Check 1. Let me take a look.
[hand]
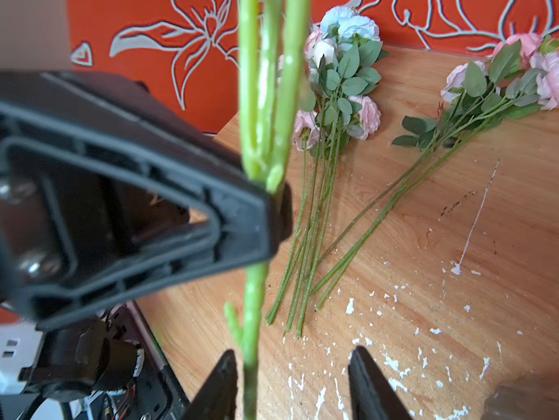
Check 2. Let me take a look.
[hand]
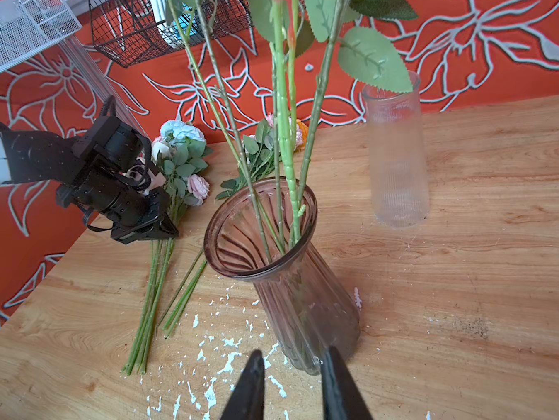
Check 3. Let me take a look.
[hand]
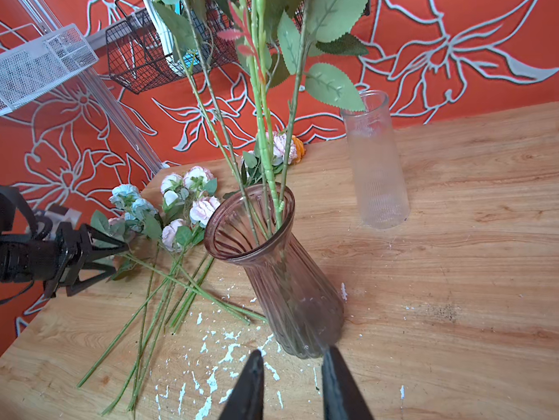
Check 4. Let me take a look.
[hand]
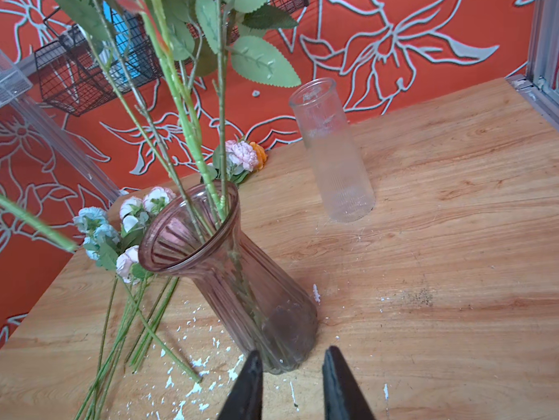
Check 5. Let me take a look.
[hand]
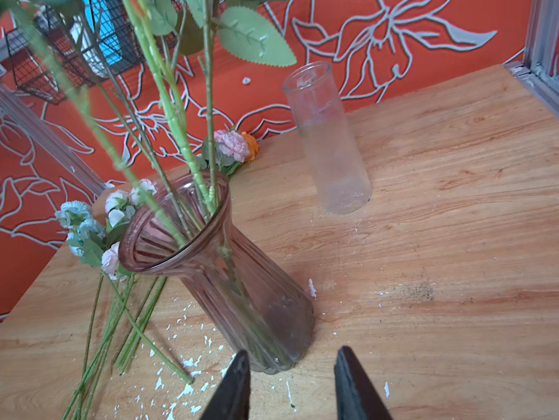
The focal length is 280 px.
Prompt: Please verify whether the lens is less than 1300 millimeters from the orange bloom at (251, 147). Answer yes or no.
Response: yes

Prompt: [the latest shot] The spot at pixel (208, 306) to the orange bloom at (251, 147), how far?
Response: The distance is about 451 millimeters.

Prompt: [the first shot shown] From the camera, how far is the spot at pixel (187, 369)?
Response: 418 millimeters or so.

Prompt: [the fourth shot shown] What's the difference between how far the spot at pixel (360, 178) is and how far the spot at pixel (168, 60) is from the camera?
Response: It's 256 millimeters farther away.

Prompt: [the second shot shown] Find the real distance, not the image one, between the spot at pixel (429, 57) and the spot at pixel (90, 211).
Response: Approximately 660 millimeters.

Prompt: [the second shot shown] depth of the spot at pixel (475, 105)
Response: Close to 556 millimeters.

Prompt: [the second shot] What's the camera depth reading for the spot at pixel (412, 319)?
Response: Depth: 337 millimeters.

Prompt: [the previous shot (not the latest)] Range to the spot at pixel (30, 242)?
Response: The camera is 782 millimeters from the spot at pixel (30, 242).

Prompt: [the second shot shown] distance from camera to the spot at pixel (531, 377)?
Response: The depth is 264 millimeters.

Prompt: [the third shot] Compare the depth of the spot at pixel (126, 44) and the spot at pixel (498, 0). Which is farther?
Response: Looks like the spot at pixel (126, 44).

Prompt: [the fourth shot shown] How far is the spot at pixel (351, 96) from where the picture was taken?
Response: 639 millimeters.

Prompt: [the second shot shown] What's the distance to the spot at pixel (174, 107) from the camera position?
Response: Maybe 839 millimeters.

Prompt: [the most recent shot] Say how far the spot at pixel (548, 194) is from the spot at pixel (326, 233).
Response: Close to 284 millimeters.

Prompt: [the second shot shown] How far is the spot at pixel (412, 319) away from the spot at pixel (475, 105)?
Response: Straight line: 468 millimeters.

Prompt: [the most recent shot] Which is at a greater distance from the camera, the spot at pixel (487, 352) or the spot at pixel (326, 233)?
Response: Probably the spot at pixel (326, 233).

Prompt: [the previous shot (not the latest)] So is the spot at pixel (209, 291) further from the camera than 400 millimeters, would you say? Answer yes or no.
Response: no

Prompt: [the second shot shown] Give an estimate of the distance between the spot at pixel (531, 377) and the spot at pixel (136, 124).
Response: Around 1060 millimeters, point to point.

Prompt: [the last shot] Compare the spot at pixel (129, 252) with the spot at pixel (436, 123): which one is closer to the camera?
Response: It's the spot at pixel (129, 252).

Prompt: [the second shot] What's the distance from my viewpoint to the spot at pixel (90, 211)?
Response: About 445 millimeters.

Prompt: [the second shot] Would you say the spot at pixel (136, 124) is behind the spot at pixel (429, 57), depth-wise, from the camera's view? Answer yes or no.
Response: yes

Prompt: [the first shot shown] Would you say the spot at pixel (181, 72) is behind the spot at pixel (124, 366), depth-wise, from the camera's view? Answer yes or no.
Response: yes

